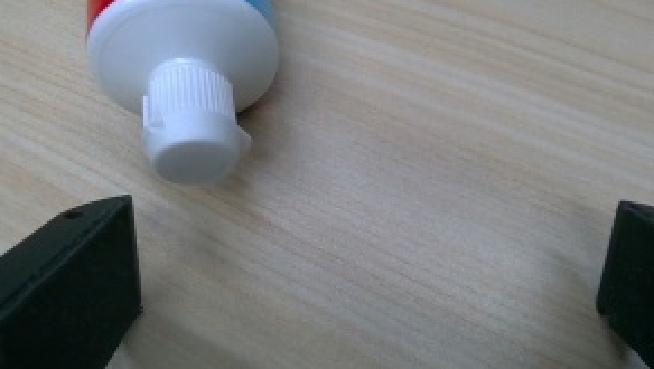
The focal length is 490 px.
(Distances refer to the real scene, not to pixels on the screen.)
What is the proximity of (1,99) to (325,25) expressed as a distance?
3.34 inches

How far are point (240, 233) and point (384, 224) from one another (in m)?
0.03

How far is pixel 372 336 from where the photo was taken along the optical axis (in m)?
0.10

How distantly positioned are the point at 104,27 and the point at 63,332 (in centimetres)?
5.4

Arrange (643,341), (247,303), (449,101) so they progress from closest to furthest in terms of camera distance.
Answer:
(643,341) → (247,303) → (449,101)

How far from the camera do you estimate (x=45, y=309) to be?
58 mm

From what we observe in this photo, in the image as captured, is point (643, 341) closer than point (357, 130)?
Yes

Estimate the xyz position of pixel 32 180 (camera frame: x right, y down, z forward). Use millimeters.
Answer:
(-67, -1, 110)

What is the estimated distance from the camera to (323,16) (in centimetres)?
13.3

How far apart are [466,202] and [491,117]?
0.080 ft

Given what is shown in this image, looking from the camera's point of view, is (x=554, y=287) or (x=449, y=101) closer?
(x=554, y=287)

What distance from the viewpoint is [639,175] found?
11.2 cm

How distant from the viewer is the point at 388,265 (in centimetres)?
10.2

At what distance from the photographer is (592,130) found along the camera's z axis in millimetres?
118

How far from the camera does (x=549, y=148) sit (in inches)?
4.53

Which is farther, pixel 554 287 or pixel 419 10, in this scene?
pixel 419 10

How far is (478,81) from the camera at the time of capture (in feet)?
0.41

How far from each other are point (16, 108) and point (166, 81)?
0.06m

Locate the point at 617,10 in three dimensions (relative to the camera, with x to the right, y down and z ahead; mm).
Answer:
(81, -49, 135)

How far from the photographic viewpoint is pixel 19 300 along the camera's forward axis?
0.05 metres

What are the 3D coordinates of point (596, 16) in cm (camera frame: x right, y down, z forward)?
(7.4, -4.6, 13.4)

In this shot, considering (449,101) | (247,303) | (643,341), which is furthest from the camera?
(449,101)

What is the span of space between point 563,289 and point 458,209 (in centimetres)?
2.7
